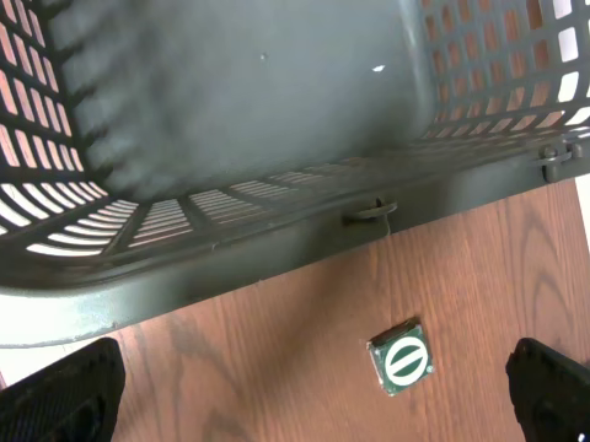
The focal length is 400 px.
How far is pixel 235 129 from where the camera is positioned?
388 mm

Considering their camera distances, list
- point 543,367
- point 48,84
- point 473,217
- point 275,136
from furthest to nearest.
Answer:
point 473,217 → point 275,136 → point 48,84 → point 543,367

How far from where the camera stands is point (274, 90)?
1.303 ft

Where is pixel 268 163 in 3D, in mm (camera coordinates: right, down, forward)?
(-26, -57, 398)

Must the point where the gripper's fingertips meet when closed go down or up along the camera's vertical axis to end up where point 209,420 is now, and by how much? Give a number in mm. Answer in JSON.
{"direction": "down", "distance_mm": 175}

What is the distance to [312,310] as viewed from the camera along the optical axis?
1.472ft

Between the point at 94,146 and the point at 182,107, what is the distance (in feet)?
0.276

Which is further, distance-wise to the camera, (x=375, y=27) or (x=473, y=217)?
(x=473, y=217)

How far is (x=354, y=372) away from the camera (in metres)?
0.467

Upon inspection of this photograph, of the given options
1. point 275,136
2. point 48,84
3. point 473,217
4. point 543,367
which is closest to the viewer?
point 543,367

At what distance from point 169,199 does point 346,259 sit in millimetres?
205

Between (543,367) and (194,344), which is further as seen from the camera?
(194,344)

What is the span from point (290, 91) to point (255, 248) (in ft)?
0.952

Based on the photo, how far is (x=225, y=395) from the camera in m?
0.423

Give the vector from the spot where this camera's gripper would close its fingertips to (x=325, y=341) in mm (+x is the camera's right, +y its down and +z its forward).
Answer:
(31, 104, 360)

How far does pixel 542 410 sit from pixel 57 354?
0.410 meters

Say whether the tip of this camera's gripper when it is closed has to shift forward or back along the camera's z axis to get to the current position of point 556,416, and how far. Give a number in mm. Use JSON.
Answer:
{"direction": "back", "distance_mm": 23}

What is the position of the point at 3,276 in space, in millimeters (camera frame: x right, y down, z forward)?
(-95, 18, 133)

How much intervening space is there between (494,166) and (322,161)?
248 mm

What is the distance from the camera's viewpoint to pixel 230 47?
38.2 cm

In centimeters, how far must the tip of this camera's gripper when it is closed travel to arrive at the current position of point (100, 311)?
7.7

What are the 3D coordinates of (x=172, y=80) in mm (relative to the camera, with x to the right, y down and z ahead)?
(-112, -129, 369)

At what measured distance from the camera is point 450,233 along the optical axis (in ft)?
1.648

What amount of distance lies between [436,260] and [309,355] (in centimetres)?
19.8

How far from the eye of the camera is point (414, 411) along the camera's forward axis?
495mm

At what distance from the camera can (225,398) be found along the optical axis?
1.387ft
